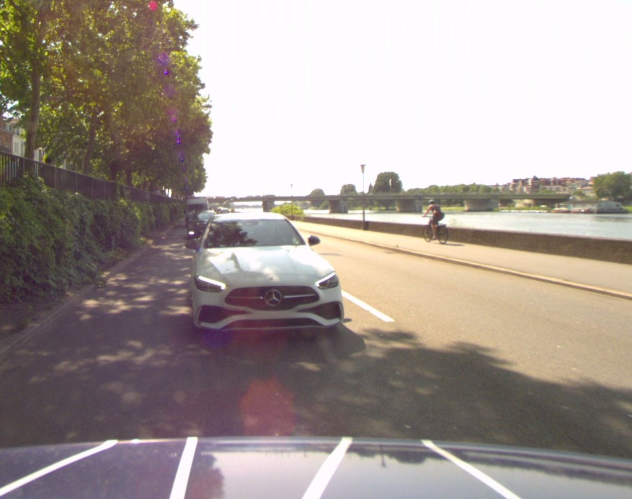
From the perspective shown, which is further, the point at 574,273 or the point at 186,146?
the point at 186,146

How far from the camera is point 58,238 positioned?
7376mm

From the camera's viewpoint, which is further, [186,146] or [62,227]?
[186,146]

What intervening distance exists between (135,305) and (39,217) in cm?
249

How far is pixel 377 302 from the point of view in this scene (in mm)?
8320

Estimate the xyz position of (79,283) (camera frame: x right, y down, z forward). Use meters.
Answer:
(-4.69, 0.73, 8.27)

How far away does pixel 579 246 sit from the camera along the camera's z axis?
14299 mm

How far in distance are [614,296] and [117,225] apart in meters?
12.5

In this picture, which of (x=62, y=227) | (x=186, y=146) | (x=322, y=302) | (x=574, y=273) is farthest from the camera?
(x=186, y=146)

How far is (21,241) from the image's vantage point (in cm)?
618

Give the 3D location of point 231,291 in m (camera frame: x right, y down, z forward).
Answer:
(-1.06, 0.51, 5.46)

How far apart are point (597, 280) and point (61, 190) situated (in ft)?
39.4

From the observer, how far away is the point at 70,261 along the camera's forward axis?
9220 mm

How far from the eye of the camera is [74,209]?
9.76 m

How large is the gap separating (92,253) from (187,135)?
2281cm

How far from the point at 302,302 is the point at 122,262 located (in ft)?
27.8

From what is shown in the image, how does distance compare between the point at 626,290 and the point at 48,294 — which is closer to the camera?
the point at 48,294

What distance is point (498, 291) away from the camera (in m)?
10.1

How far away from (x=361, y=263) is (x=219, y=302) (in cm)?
910

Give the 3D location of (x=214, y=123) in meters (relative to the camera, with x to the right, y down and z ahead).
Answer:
(-8.08, -9.87, 34.55)

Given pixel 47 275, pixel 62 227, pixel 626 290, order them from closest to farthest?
pixel 47 275
pixel 62 227
pixel 626 290

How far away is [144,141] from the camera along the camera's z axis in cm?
3123

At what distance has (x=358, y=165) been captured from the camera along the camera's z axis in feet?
94.0
